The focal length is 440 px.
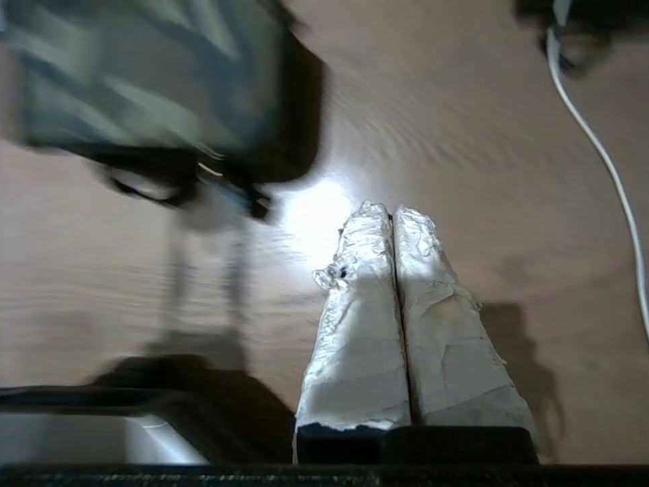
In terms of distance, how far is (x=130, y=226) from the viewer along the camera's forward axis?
676 millimetres

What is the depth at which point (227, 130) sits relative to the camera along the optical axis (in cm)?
48.6

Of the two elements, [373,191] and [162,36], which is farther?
[373,191]

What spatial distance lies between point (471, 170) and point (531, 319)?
0.224 m

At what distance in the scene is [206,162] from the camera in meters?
0.508

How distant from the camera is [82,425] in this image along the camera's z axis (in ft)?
1.458

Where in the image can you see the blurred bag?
[147, 82]

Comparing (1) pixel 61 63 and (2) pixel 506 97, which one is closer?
(1) pixel 61 63

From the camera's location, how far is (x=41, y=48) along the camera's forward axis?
19.91 inches

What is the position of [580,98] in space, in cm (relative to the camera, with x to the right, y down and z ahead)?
(35.9, -20.4, 58.8)

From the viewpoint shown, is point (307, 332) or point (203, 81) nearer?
point (203, 81)

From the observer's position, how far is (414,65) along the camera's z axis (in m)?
0.624

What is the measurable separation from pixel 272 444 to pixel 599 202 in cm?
57.5

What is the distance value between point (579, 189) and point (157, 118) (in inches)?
21.61

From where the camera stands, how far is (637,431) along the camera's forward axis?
0.564m

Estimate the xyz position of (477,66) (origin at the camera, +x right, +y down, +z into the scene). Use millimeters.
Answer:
(220, -253, 611)

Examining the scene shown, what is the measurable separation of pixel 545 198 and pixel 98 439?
1.996 feet

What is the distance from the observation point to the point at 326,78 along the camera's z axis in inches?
25.31
